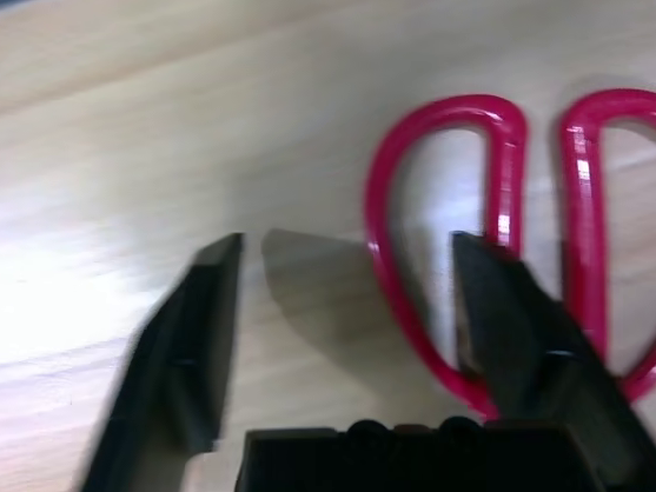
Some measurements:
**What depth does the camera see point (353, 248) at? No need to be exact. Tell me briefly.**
The camera is separated from point (353, 248) by 141 millimeters.

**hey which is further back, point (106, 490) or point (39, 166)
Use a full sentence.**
Of the two, point (106, 490) and point (39, 166), the farther is point (39, 166).

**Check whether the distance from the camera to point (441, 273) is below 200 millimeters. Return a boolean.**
true

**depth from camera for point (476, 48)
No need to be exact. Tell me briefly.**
By my estimate, point (476, 48) is 134 millimeters from the camera.

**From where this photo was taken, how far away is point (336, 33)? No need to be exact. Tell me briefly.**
From the lens, point (336, 33) is about 137 millimeters away.

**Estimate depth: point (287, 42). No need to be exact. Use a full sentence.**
The estimated depth of point (287, 42) from the camera is 138 millimeters.

